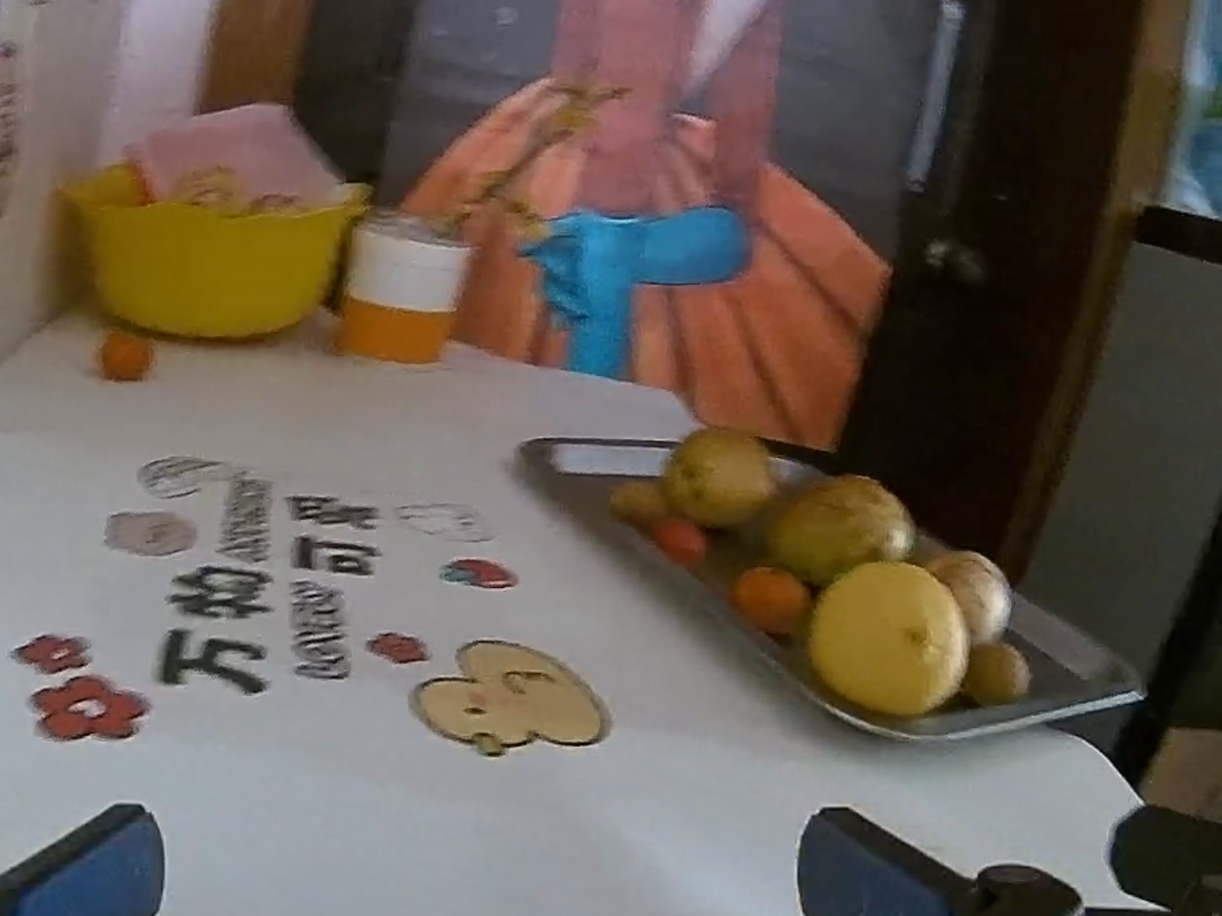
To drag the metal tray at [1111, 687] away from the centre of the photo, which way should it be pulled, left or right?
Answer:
right
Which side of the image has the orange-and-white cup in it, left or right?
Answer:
left
